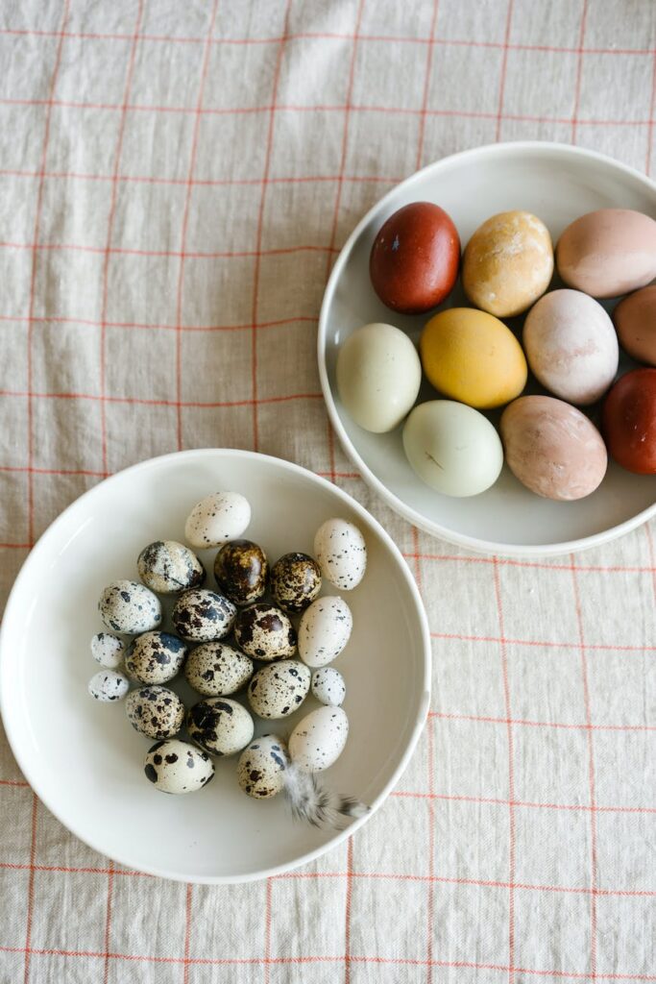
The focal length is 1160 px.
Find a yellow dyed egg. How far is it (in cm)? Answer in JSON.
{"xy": [473, 358], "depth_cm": 51.9}
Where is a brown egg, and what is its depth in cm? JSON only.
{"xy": [415, 258], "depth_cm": 52.3}
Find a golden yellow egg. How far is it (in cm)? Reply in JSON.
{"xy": [507, 263], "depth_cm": 52.5}
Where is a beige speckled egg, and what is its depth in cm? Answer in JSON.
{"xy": [571, 345], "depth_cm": 52.0}
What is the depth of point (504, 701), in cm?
55.2
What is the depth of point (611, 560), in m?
0.562
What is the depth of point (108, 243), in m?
0.590
